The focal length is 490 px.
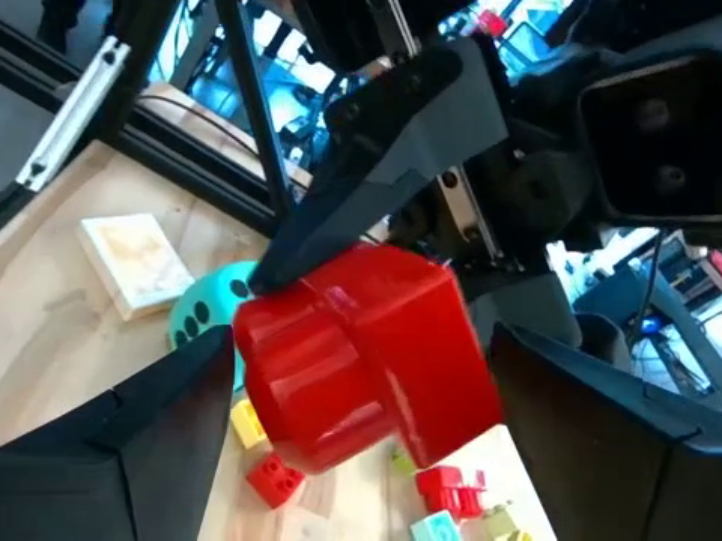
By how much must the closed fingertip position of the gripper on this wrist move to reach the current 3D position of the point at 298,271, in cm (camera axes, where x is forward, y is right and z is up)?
(0.1, -1.7, 1.8)

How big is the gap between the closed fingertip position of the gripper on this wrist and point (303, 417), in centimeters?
3.1

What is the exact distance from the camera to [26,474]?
4.0 centimetres

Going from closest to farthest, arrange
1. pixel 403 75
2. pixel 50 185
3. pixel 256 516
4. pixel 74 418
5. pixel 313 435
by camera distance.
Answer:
pixel 74 418 → pixel 313 435 → pixel 403 75 → pixel 256 516 → pixel 50 185

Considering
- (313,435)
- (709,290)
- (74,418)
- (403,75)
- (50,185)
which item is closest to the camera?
(74,418)

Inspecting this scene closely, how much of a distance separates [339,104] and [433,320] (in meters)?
0.10

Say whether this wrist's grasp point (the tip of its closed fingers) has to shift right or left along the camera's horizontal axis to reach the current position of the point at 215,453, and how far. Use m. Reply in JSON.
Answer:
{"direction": "left", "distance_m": 0.030}

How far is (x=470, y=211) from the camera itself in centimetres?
16.1

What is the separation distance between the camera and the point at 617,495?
7.1 centimetres

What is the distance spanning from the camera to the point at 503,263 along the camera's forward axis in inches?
6.50

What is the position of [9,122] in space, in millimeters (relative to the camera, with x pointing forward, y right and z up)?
(1471, -1118, 472)

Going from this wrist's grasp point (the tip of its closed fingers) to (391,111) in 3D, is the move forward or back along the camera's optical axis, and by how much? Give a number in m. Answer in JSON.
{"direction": "forward", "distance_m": 0.030}

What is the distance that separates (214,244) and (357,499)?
27.6cm

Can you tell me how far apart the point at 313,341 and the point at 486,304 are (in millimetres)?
72

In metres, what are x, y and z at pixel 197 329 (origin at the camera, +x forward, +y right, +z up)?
(0.358, -0.122, -0.044)

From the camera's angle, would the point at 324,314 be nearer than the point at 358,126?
Yes

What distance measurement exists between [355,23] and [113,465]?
0.502 ft

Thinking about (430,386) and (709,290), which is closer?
(430,386)

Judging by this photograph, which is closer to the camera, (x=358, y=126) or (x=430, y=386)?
(x=430, y=386)

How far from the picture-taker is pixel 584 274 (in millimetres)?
3988

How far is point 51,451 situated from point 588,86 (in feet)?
0.51

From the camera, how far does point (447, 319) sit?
0.08 metres

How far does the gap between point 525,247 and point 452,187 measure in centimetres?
3.1

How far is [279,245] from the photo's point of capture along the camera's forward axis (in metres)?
0.12

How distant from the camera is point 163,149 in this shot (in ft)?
1.69

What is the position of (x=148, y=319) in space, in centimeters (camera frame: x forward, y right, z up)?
(38.6, -17.3, -4.0)

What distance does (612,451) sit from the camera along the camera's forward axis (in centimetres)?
7.1
